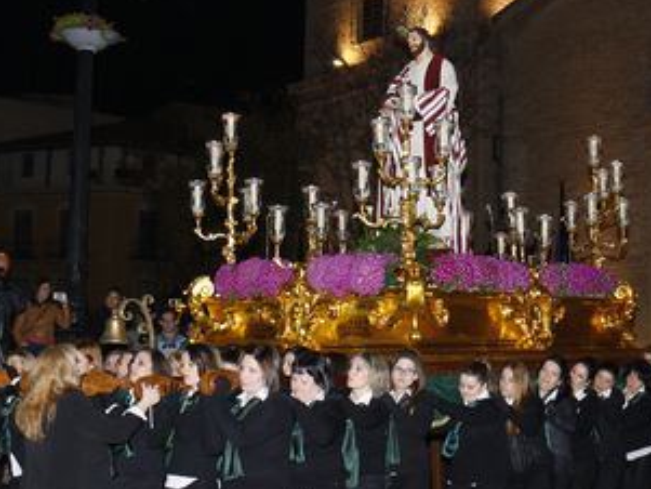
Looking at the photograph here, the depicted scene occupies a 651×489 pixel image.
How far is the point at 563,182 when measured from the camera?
2897 cm

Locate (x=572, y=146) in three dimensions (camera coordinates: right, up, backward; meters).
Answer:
(6.21, 2.48, -29.00)

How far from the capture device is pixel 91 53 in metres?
12.7

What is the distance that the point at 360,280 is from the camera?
39.2 ft

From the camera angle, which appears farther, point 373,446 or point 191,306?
point 191,306

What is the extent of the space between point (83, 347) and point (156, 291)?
46.6 m

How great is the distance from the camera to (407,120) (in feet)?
39.3

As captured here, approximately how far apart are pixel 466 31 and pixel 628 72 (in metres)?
5.25

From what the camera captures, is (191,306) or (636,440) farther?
(191,306)

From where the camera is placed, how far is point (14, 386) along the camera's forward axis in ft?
29.4

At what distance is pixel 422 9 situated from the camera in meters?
33.1

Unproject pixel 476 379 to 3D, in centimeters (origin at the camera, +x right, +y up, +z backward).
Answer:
(108, -97, -828)

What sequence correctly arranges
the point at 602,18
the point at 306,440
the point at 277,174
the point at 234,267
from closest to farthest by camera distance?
the point at 306,440 < the point at 234,267 < the point at 602,18 < the point at 277,174

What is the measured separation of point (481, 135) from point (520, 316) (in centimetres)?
1864

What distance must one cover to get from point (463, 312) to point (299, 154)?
23189 mm

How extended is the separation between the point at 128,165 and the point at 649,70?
33.9m

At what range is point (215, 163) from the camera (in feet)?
43.5

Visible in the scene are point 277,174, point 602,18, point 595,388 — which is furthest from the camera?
point 277,174

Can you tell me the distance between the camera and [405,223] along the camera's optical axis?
1181 centimetres

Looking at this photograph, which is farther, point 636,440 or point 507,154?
point 507,154

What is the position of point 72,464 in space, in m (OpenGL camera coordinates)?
(-1.46, -1.27, -6.86)

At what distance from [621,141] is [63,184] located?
3522 centimetres

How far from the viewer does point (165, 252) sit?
52050mm
